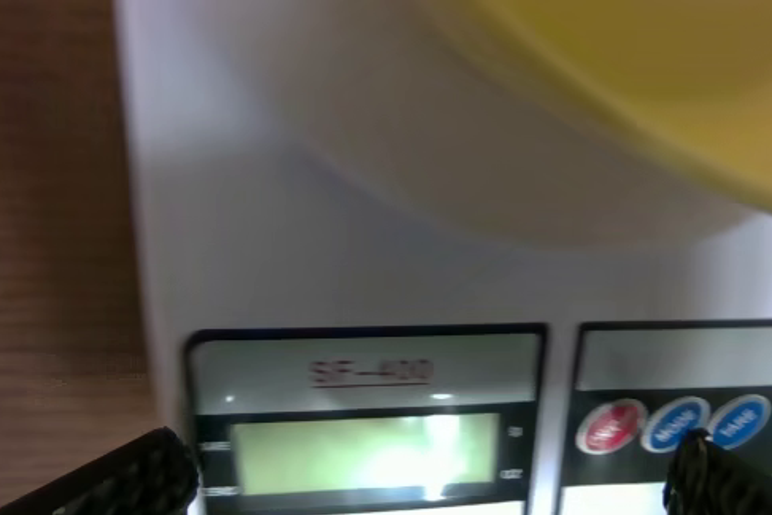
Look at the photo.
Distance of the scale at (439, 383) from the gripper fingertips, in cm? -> 1.6 centimetres
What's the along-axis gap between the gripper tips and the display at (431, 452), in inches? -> 0.3 inches
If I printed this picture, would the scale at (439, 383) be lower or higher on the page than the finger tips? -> higher
